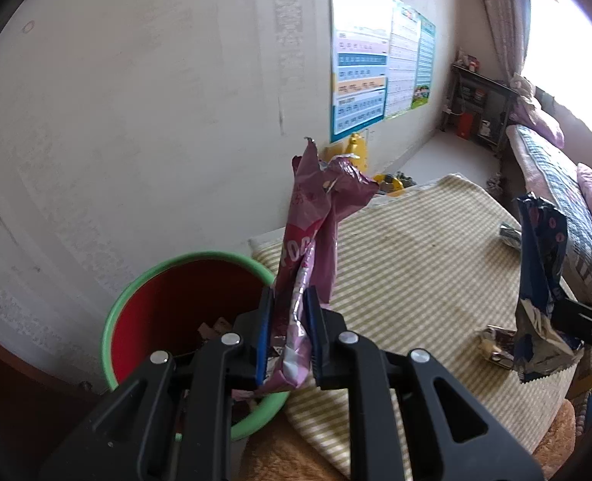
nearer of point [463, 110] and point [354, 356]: Point [354, 356].
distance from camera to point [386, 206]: 388mm.
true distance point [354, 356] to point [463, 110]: 2631mm.
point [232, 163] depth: 458mm.
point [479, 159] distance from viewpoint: 1486mm.
